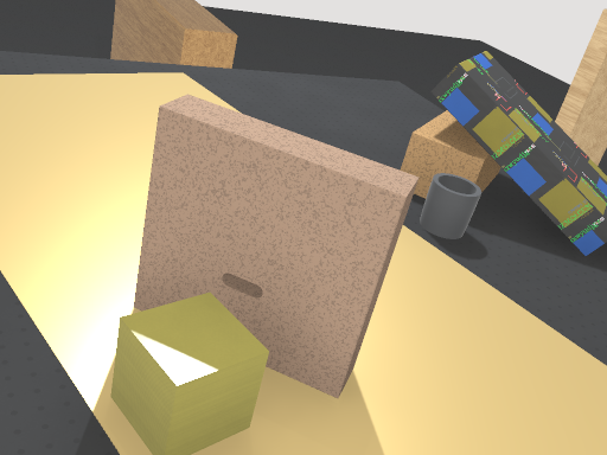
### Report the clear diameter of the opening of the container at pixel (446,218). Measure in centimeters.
2.7 centimeters.

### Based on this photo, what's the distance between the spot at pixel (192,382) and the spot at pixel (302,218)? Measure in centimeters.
7.7 centimeters.

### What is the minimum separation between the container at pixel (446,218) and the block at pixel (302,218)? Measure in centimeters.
17.0 centimeters.

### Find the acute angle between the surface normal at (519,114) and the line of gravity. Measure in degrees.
27 deg.

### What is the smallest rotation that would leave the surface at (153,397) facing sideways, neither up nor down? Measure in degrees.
0 deg.

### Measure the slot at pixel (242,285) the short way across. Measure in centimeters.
0.7 centimeters.

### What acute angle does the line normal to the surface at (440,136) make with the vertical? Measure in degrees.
1 deg.

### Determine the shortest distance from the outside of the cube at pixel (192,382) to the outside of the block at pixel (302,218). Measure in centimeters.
1.8 centimeters.

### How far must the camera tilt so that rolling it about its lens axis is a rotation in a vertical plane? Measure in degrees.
28 deg.

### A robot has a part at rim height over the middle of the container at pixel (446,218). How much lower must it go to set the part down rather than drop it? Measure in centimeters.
3.0 centimeters.

